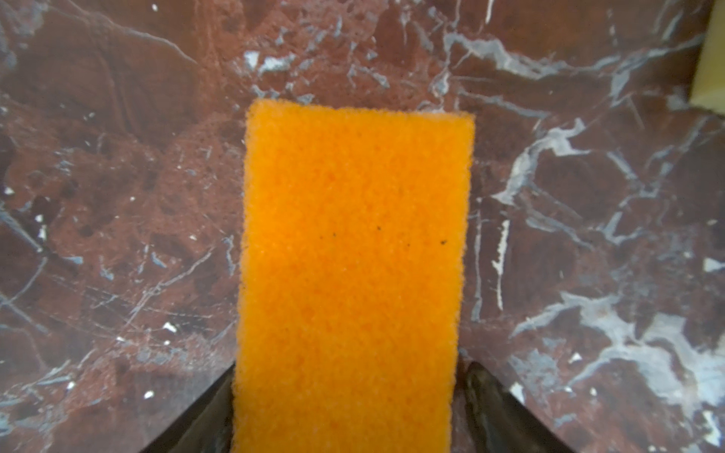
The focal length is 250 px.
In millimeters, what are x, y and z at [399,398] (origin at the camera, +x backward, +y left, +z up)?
(-77, -14, -48)

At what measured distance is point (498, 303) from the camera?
97 millimetres

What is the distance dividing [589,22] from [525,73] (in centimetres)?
3.0

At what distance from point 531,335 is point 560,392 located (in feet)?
0.07

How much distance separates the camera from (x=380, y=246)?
0.08 meters

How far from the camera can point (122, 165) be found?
0.324 ft

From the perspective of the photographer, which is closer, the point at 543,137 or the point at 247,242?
the point at 247,242

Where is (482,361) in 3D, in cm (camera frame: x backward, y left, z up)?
(-9.7, -4.9, -4.7)

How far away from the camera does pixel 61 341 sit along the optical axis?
99 mm

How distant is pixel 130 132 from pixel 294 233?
3.20 inches

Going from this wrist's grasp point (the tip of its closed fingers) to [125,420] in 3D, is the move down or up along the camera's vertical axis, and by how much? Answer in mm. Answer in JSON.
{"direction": "down", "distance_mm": 19}

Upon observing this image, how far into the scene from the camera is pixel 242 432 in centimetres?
7.8

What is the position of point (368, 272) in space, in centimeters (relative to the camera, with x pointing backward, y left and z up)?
(-7.6, -0.4, -1.2)

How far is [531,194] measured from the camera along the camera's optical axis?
0.319 feet

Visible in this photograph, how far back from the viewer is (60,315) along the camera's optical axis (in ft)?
0.33

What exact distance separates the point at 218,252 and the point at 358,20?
99 millimetres

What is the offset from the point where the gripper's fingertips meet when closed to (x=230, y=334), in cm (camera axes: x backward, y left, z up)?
(-0.3, 4.8, 1.3)

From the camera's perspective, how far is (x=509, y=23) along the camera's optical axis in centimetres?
9.7

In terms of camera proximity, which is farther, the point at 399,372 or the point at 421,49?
the point at 421,49

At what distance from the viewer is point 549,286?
0.318 ft

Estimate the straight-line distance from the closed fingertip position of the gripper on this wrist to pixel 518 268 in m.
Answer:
0.07

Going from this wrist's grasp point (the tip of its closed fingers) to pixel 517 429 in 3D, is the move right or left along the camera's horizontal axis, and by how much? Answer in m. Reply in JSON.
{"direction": "right", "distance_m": 0.041}

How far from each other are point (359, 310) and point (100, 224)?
10.5 cm

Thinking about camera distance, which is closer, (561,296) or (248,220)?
(248,220)

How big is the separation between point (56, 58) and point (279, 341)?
13.4cm
